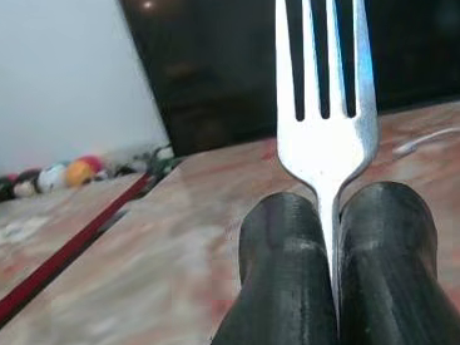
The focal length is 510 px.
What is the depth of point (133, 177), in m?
0.99
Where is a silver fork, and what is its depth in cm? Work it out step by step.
Pixel: (324, 152)
Endpoints: (277, 142), (377, 141)
Span in pixels = sqrt((377 - 277)^2 + (142 - 141)^2) = 100 px
Physical span: about 2.3 cm
Distance from the camera = focal length * physical span / span in pixels = 510 * 2.3 / 100 = 11.7 cm
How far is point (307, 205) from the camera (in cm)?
9.9
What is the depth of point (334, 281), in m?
0.09
